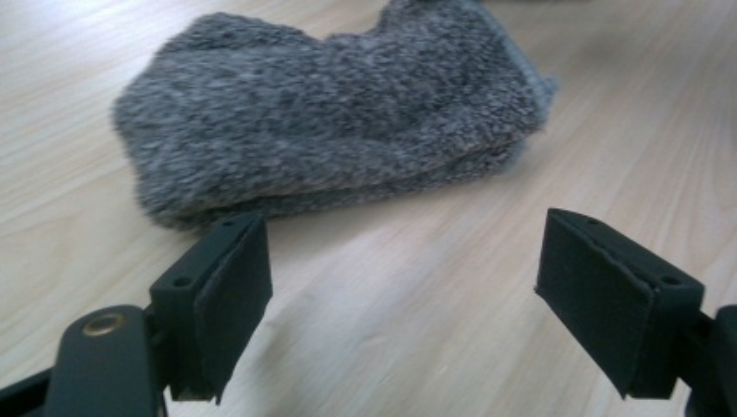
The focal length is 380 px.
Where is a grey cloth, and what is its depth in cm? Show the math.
Position in the image: (280, 124)
Endpoints: (119, 132), (537, 75)
Size in the image = √((537 - 119)² + (132 - 75)²) = 422 px
Actual size ≈ 13.7 cm
Depth = focal length · actual size / size in the image = 380 · 13.7 / 422 = 12.3 cm
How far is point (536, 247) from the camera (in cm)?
14.6
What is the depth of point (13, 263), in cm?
12.5
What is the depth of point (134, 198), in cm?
14.1
